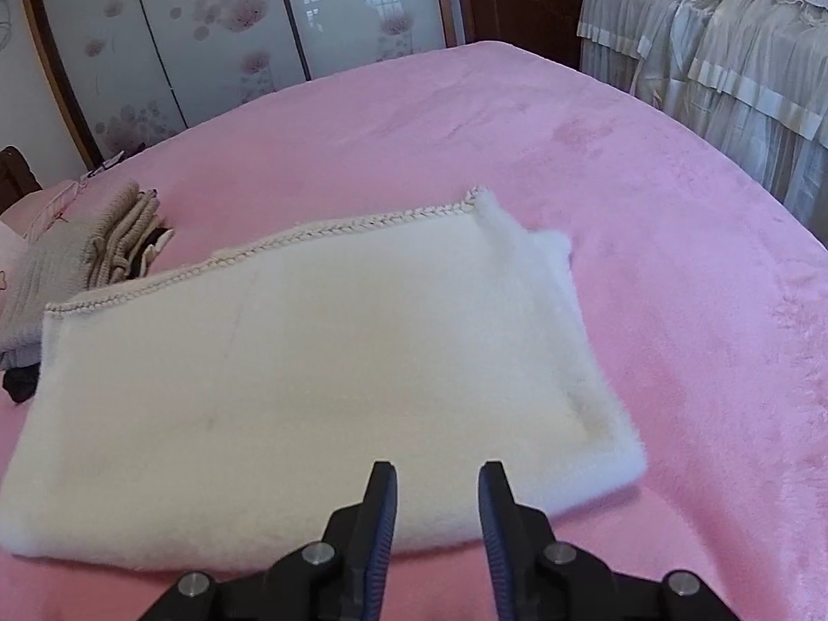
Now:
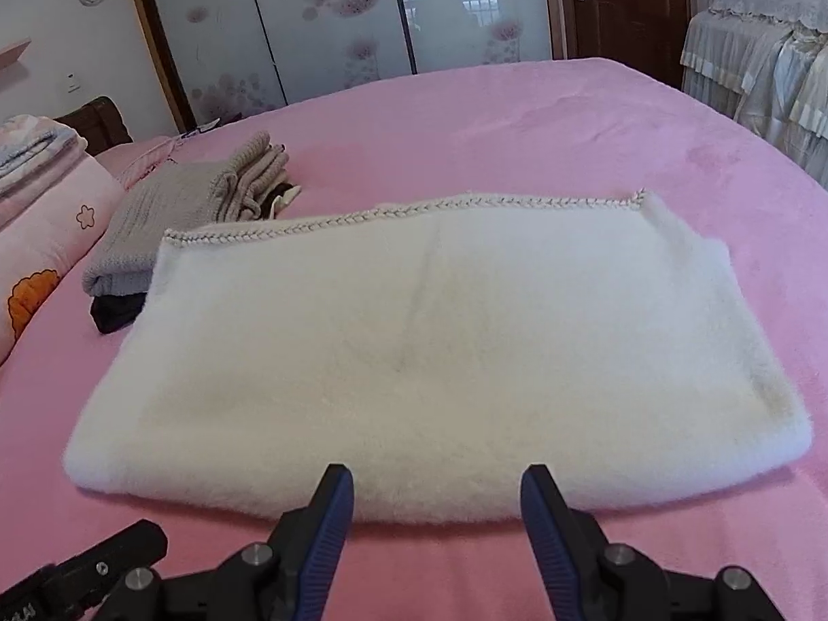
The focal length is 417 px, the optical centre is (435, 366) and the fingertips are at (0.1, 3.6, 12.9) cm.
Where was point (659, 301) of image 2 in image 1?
[474, 317]
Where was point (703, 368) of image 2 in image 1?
[514, 390]
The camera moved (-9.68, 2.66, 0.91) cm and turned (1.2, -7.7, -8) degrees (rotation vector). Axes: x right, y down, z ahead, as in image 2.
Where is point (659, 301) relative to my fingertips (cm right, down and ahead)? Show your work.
Match in image 1: (474, 317)
Lens distortion: too large to triangulate
Estimated depth ≈ 27.9 cm
Right of the camera ≈ 16.9 cm
Down from the camera ≈ -4.9 cm
From the fingertips = (right, down, depth) − fingertips = (16.9, -4.9, 27.9) − (0.1, 3.6, 12.9) = (16.8, -8.5, 15.0) cm
Between the fingers? no
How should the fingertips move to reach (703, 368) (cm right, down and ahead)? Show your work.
Match in image 1: (514, 390)
Lens distortion: too large to triangulate
Estimated depth ≈ 23.6 cm
Right of the camera ≈ 17.8 cm
Down from the camera ≈ 0.2 cm
From the fingertips = (right, down, depth) − fingertips = (17.8, 0.2, 23.6) − (0.1, 3.6, 12.9) = (17.7, -3.4, 10.7) cm
Between the fingers? no
